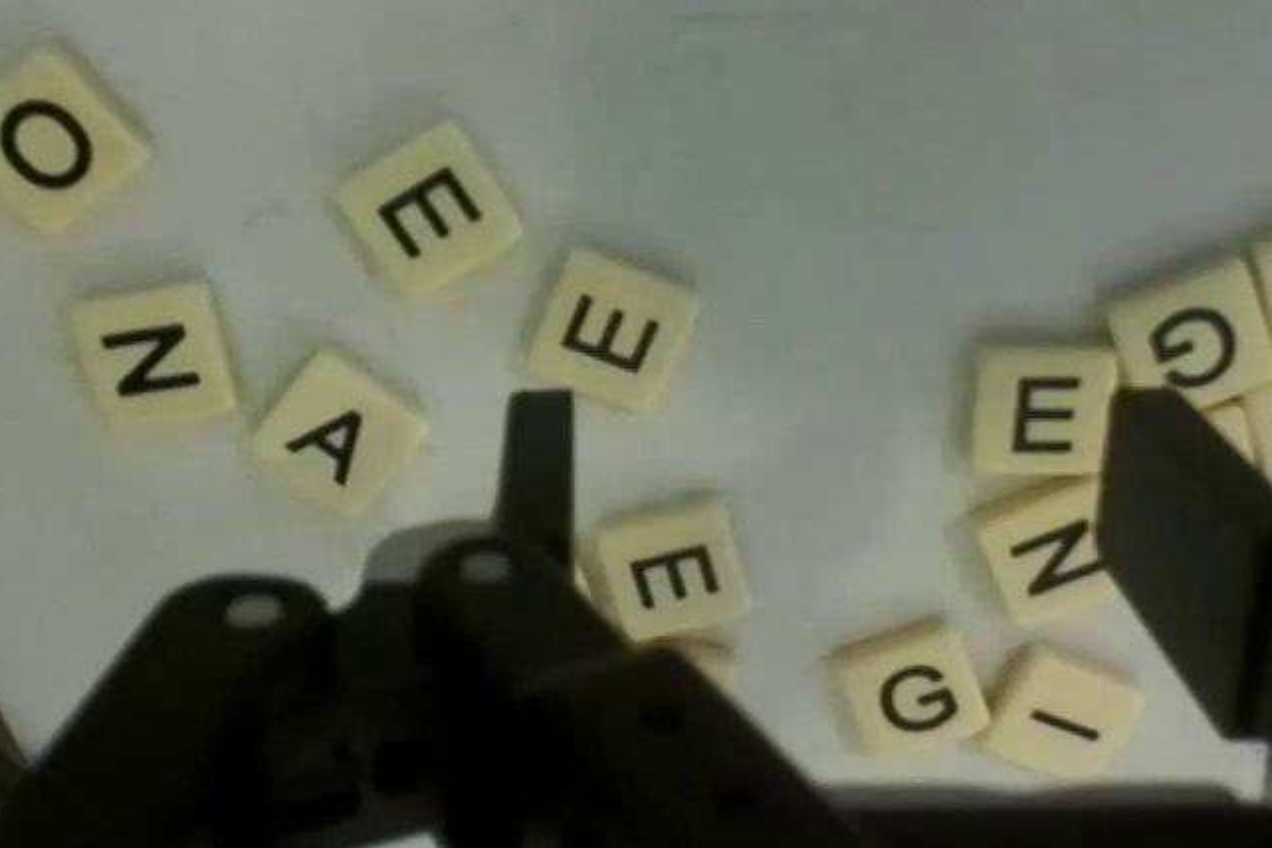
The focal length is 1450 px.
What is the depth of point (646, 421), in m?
0.200
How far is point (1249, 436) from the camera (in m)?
0.196
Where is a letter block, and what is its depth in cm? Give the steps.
Location: (904, 680)
Opposite edges: (846, 712), (973, 672)
Size in the image = sqrt((973 - 846)^2 + (712 - 672)^2) = 133 px
True size ≈ 1.9 cm
Distance = focal length * true size / size in the image = 1450 * 1.9 / 133 = 20.7 cm
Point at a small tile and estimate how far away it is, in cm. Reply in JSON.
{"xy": [50, 145], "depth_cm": 18.6}
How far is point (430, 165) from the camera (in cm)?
18.6
